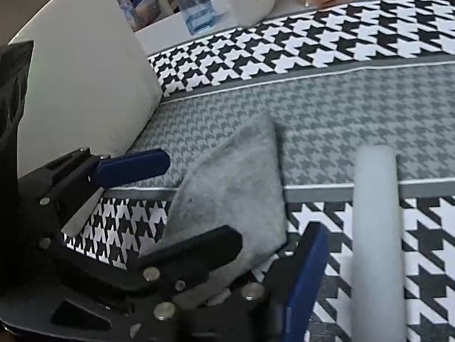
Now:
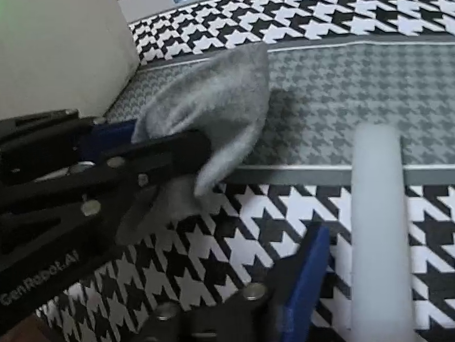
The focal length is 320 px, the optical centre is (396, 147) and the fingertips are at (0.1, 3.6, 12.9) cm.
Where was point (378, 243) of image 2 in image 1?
[375, 249]
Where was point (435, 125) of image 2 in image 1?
[429, 143]
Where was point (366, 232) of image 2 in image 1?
[363, 242]
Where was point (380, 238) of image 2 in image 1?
[375, 246]
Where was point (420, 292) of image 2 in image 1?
[413, 291]
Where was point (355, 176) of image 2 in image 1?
[356, 193]
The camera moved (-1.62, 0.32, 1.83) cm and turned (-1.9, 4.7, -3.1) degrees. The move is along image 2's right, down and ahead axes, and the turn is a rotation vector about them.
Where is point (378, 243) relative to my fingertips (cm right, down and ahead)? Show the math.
Match in image 1: (375, 249)
Lens distortion: small
Corrected for the turn = (375, 249) rotated by (1.9, -4.7, 3.1) degrees = (344, 236)
Parallax in x = 344 - 378 = -34 px
Pixels from centre = 344 - 396 = -52 px
Depth = (focal length · move right - pixels from centre · move ahead) / parallax = (320 · (-1.62) - (-52) · 1.83) / (-34) = (-518.4 - (-95.16)) / (-34) = -423.24 / (-34) = 12.4 cm
Right of the camera = (x - centre x) · depth / focal length = (378 - 396) · 12.4 / 320 = -0.7 cm
Down from the camera = (y - centre y) · depth / focal length = (243 - 147) · 12.4 / 320 = 3.7 cm
Offset = (right, down, depth) - fingertips = (-0.7, 3.7, 12.4) - (0.1, 3.6, 12.9) = (-0.8, 0.1, -0.5) cm
Between the fingers? yes
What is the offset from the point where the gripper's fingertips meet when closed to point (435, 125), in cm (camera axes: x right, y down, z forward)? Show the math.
Match in image 1: (429, 143)
Lens distortion: small
Corrected for the turn = (429, 143) rotated by (1.9, -4.7, 3.1) degrees = (403, 134)
Parallax in x = 403 - 435 = -32 px
Pixels from centre = 403 - 396 = 7 px
Depth = (focal length · move right - pixels from centre · move ahead) / parallax = (320 · (-1.62) - 7 · 1.83) / (-32) = (-518.4 - 12.81) / (-32) = -531.21 / (-32) = 16.6 cm
Right of the camera = (x - centre x) · depth / focal length = (435 - 396) · 16.6 / 320 = 2.0 cm
Down from the camera = (y - centre y) · depth / focal length = (125 - 147) · 16.6 / 320 = -1.1 cm
Offset = (right, down, depth) - fingertips = (2.0, -1.1, 16.6) - (0.1, 3.6, 12.9) = (1.9, -4.7, 3.7) cm
Between the fingers? no
